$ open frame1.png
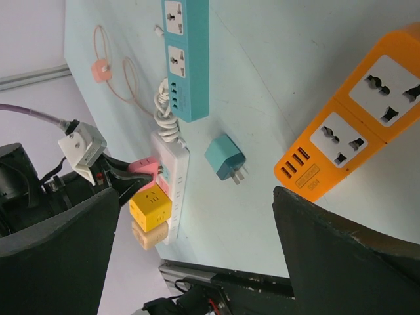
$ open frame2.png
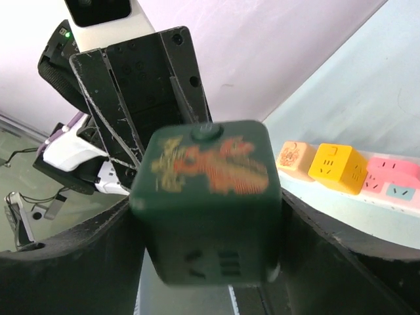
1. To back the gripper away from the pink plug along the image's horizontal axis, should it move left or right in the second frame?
left
